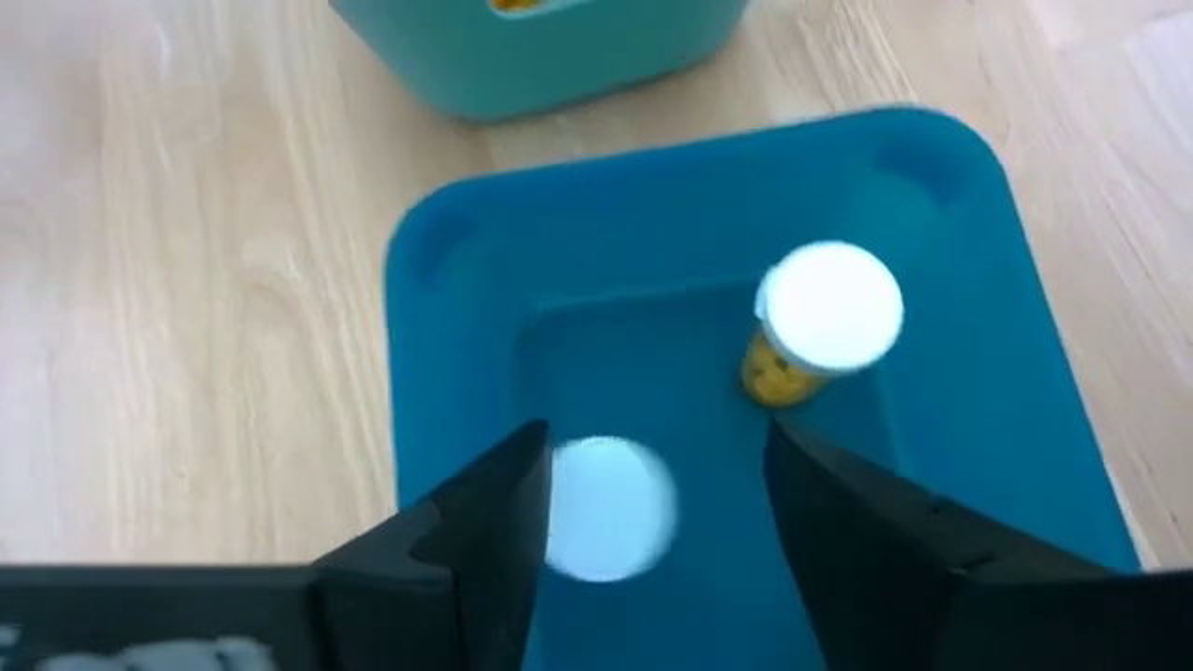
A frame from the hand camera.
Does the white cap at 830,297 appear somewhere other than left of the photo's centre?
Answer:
Yes
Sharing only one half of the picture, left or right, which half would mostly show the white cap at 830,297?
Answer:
Right
